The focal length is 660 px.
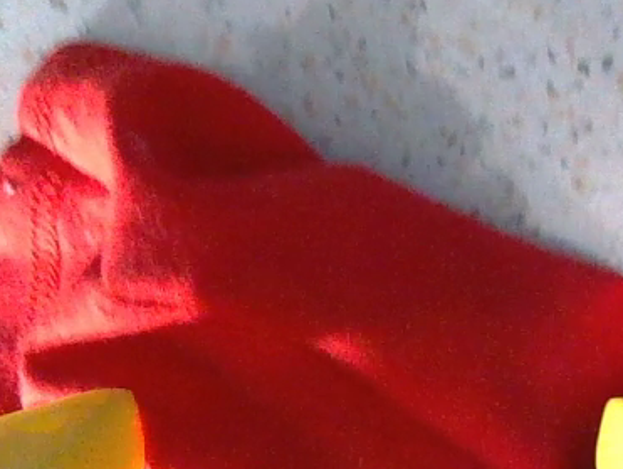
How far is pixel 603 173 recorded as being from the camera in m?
0.125

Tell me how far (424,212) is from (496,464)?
0.155ft

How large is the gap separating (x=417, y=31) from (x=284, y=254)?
49mm

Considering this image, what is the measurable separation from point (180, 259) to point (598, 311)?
3.08 inches

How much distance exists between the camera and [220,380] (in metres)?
0.115

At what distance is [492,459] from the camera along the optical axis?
4.64 inches

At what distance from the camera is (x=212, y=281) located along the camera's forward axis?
0.106 meters

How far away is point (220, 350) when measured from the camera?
115 mm

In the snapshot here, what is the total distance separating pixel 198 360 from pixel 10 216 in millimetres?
47

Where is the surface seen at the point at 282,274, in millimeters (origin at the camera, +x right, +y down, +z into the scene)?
(-5, 6, 109)

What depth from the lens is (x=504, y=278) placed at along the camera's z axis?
11.8cm

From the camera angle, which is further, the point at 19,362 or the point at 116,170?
the point at 19,362

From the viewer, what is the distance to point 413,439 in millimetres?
116

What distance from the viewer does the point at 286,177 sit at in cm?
11.1

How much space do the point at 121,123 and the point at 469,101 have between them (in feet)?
0.207

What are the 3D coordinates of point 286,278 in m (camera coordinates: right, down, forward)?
(-0.004, 0.007, 0.109)

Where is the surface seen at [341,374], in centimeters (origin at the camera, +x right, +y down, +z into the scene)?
(0.5, 2.4, 11.5)

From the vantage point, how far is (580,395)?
0.397 ft

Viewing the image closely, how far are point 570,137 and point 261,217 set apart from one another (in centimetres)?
6.3

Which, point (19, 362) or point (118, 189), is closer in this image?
point (118, 189)
